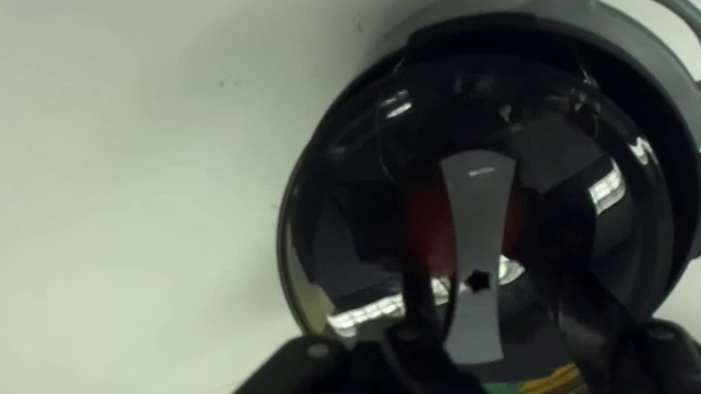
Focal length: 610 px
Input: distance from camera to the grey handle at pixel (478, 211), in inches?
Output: 6.1 in.
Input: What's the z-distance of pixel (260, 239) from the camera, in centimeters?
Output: 28.1 cm.
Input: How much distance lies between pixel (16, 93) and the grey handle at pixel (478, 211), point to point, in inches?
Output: 8.1 in.
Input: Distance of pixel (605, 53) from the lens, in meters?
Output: 0.144 m.
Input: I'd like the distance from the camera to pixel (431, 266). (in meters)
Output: 0.161 m.
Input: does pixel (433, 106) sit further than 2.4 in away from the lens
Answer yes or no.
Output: Yes.
